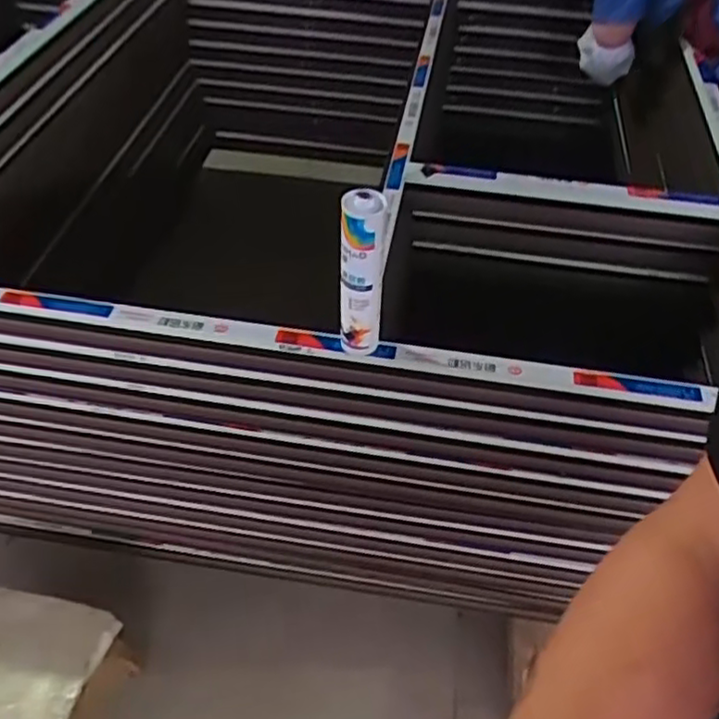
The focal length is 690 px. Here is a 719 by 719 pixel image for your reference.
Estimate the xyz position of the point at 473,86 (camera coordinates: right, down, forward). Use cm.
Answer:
(37.8, -90.1, 227.4)

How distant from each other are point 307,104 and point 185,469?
1.675 m

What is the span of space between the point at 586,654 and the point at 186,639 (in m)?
1.251

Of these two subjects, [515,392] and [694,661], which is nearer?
[694,661]

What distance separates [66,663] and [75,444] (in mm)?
375

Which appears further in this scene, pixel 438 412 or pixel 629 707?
pixel 438 412

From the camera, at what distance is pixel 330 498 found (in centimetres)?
118.1

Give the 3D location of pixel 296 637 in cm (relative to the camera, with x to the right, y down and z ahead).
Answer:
(-13.1, 58.5, 143.6)

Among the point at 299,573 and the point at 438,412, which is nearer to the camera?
the point at 438,412

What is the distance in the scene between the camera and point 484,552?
48.35 inches

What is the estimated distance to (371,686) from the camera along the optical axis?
1.375m

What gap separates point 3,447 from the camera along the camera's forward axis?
122.9 centimetres

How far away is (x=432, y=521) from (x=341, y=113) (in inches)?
66.28

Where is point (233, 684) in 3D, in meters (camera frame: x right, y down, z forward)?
(-0.259, 0.665, 1.399)

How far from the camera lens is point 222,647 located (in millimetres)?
1433

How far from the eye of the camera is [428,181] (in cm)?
122.5

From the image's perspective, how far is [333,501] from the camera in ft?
3.883

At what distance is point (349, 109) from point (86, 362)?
65.42 inches

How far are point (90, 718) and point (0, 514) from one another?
452mm

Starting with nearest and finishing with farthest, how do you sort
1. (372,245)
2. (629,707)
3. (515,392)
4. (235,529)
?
(629,707) → (372,245) → (515,392) → (235,529)

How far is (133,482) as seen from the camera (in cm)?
123.9

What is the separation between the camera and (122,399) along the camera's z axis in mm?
1054

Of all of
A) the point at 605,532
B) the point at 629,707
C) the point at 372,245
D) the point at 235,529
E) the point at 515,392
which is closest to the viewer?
the point at 629,707
